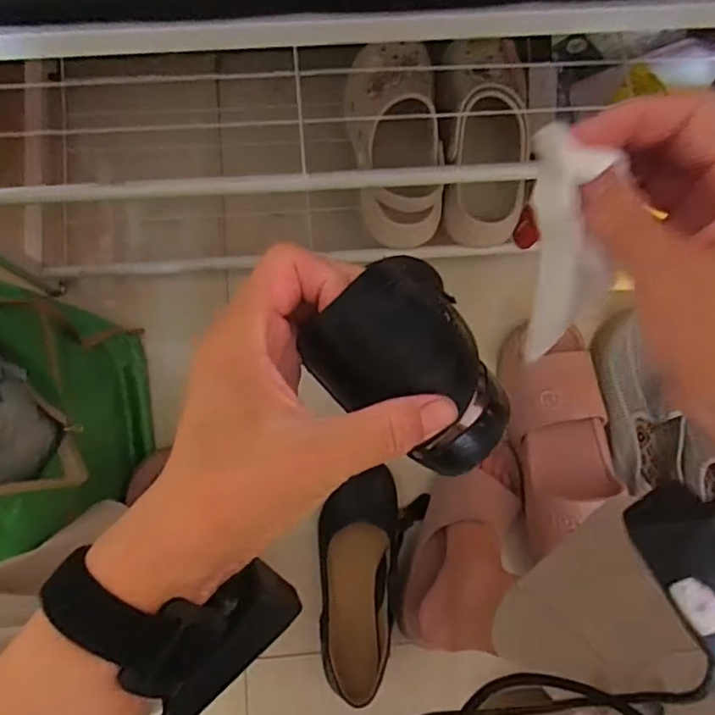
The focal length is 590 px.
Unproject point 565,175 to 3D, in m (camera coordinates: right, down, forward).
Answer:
(0.080, -0.070, 0.229)

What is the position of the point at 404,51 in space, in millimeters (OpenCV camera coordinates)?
(56, -363, 701)

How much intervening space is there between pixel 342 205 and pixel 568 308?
52.4 centimetres

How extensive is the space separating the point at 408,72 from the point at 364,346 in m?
0.554

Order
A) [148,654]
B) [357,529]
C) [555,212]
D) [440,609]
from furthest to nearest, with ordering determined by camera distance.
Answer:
1. [357,529]
2. [440,609]
3. [555,212]
4. [148,654]

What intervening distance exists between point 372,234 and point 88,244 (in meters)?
0.366

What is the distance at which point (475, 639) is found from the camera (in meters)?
0.575

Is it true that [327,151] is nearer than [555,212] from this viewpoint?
No

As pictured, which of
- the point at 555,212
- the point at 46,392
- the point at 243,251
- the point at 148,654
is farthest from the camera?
the point at 243,251

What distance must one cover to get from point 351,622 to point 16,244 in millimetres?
586

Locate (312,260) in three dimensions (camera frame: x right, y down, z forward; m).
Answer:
(-0.018, -0.039, 0.239)

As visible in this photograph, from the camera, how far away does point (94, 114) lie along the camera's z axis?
30.65 inches

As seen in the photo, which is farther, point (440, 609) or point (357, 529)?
point (357, 529)

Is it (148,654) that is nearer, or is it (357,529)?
(148,654)

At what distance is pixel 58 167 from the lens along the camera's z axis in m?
0.756

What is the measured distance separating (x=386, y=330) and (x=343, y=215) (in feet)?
1.710

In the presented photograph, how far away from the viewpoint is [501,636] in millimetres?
528

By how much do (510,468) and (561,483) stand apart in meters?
0.064

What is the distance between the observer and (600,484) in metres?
0.675

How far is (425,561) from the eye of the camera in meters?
0.676

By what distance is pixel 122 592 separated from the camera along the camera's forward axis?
206 millimetres

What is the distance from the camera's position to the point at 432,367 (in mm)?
248

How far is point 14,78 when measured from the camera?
740mm
